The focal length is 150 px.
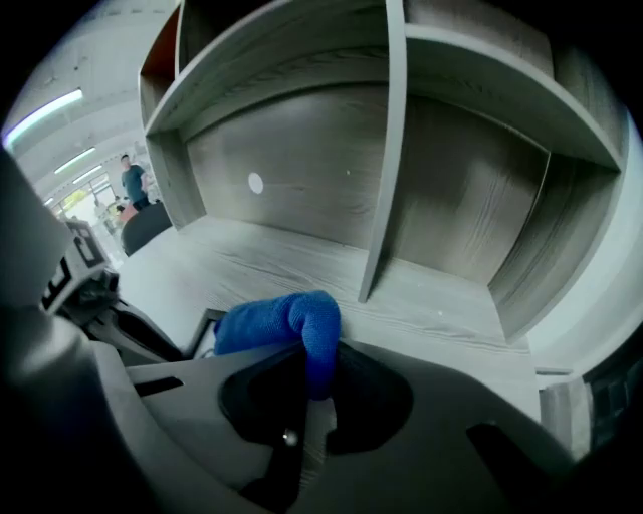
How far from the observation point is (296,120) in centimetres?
20.7

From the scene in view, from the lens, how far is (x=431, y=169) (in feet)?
0.570

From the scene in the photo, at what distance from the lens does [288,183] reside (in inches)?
11.51

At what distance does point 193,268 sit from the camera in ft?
0.860

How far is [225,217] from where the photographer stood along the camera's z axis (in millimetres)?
455

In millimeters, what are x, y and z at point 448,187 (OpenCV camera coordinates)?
(190, -110, 175)

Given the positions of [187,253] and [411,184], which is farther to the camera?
[187,253]

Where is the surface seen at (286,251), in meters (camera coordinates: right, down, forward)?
(-0.070, -0.018, 0.299)

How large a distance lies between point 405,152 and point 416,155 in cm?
1.7

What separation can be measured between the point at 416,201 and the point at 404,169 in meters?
0.054

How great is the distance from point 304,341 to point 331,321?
2.2 cm

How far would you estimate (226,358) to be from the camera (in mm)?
64

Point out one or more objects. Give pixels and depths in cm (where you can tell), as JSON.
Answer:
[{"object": "cloth", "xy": [286, 322]}, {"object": "upright divider", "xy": [388, 152], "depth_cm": 9.4}]

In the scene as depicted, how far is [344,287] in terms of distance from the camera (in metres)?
0.229

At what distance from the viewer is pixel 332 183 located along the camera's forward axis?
256 millimetres

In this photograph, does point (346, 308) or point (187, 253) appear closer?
point (346, 308)

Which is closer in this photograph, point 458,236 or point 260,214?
point 458,236

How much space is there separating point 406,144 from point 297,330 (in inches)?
10.41
